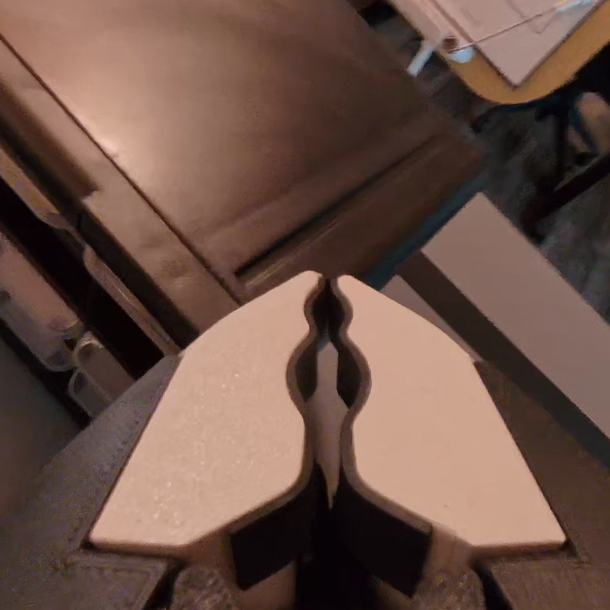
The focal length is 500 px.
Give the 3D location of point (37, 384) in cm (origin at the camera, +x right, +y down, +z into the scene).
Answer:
(-15.8, 4.8, 30.4)

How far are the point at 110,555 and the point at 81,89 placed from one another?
128mm

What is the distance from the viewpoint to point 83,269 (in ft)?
0.692

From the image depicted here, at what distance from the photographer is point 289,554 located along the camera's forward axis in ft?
0.244

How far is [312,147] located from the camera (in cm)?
17.4

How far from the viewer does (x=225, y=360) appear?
96 mm

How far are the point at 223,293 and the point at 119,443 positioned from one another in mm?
62

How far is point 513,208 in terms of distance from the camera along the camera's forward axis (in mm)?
1851

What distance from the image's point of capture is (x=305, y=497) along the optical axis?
0.240 ft

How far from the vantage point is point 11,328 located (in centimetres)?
29.0

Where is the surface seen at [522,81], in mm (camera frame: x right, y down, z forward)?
(161, -164, 362)

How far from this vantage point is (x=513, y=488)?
0.229 ft

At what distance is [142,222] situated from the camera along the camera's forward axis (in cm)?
13.4

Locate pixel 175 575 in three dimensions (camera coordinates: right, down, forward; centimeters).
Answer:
(-1.6, 3.3, 6.1)
